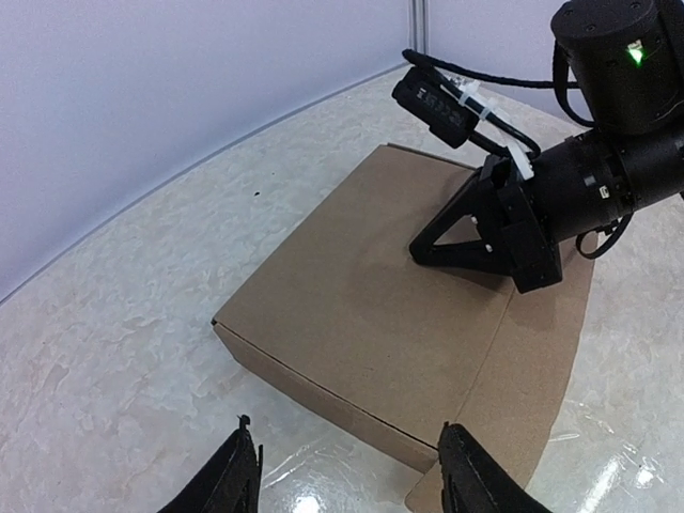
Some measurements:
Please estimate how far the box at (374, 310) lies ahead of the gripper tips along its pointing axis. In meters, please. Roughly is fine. 0.15
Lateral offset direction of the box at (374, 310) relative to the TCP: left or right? right
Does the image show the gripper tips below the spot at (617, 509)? no
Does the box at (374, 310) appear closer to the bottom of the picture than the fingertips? no
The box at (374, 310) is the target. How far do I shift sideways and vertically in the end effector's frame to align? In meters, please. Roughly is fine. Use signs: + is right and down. (0.02, 0.06)
